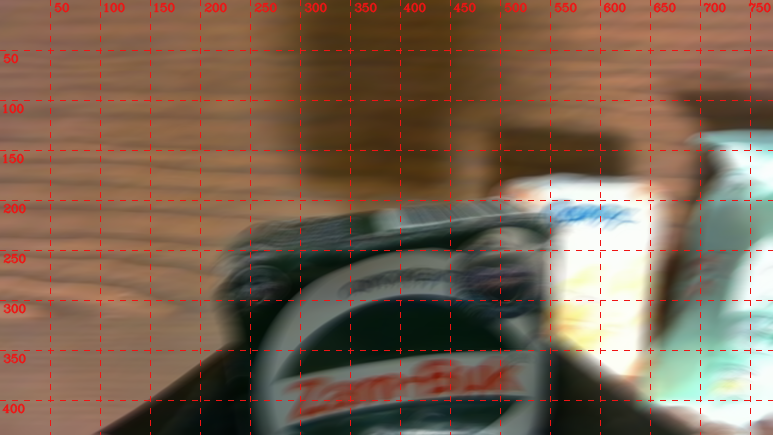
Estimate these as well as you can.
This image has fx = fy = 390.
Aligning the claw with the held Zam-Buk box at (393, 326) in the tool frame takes 0.2 centimeters right and 2.5 centimeters up.
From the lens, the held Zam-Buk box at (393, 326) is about 6.9 centimeters away.
